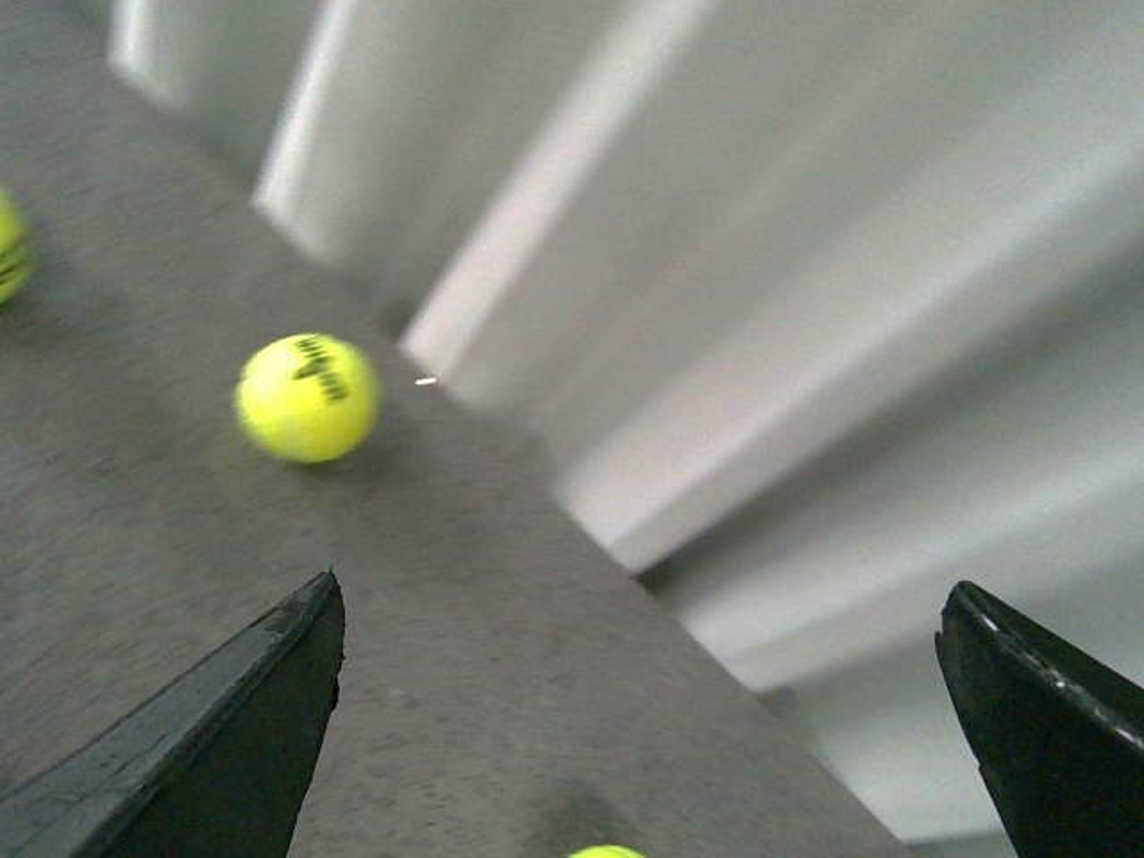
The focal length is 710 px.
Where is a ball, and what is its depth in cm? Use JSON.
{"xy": [308, 394], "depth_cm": 36.1}
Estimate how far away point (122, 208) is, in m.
0.435
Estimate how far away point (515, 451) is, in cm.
52.3
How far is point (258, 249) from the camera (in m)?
0.477
